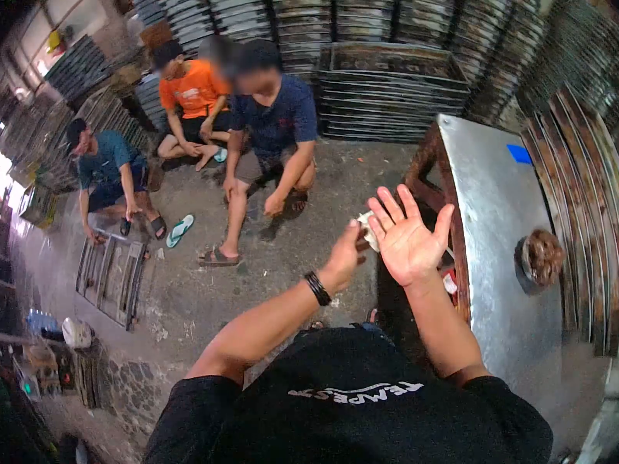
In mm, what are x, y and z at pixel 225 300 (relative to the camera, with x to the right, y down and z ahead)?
(-493, 397, 1297)

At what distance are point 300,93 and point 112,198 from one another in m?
1.40

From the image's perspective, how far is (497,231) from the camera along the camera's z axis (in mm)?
528

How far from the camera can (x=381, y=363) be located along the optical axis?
0.59 meters

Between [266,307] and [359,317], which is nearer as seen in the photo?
[266,307]

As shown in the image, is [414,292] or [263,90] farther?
[263,90]

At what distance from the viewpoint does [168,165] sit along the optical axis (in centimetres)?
155.0

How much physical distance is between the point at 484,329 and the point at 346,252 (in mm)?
445

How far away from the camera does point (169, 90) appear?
43.41 inches

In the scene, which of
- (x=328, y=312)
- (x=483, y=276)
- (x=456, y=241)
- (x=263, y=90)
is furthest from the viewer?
(x=328, y=312)

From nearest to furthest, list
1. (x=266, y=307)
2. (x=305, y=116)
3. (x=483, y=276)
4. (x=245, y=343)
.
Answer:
1. (x=245, y=343)
2. (x=266, y=307)
3. (x=483, y=276)
4. (x=305, y=116)

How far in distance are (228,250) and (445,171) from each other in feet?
3.94

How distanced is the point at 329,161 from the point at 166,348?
1.65 m

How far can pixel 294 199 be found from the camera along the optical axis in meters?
1.40

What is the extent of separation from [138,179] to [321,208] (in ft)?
4.14

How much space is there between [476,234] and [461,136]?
35.5 centimetres

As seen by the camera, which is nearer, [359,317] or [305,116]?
[305,116]

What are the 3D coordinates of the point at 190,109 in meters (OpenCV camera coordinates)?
(-0.794, -0.794, 1.267)

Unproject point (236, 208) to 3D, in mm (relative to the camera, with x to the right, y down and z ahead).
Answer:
(-413, -132, 1296)

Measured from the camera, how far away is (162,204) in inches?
57.01

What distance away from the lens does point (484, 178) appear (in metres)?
0.59

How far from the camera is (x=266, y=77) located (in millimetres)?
784

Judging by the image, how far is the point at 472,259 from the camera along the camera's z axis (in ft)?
1.69
